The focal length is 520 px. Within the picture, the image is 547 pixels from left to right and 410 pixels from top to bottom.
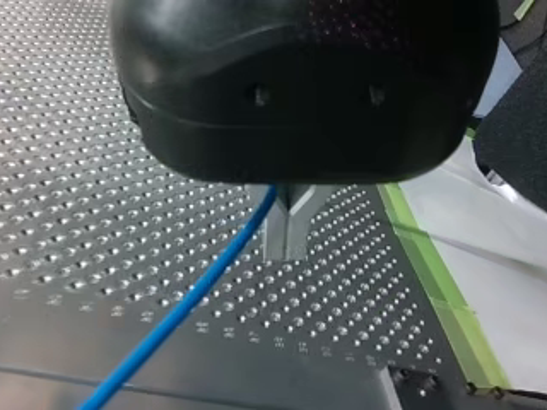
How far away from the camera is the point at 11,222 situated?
359 mm

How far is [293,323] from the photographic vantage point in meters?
0.402

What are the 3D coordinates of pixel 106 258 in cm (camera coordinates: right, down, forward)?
(-12.1, 3.9, 37.1)

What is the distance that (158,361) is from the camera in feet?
1.059

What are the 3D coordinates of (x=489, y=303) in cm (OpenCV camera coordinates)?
(22.7, 10.4, 55.8)

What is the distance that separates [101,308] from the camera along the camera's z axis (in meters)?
0.335

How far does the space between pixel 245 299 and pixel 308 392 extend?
0.275 feet

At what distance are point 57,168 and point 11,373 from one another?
197 mm

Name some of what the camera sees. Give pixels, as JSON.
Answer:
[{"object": "blue cable", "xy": [176, 311]}]

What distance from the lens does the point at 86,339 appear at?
0.313 meters

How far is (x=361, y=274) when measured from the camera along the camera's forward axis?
49.6 centimetres

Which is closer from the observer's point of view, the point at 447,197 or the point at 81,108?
the point at 81,108

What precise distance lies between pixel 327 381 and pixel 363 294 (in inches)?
4.61

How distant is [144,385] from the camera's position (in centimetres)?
30.5

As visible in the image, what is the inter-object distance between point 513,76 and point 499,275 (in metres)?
0.776

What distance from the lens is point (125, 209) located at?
0.423 meters

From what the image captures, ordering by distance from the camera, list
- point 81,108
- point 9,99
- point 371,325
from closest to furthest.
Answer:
point 371,325
point 9,99
point 81,108

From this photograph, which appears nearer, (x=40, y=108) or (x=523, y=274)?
(x=40, y=108)
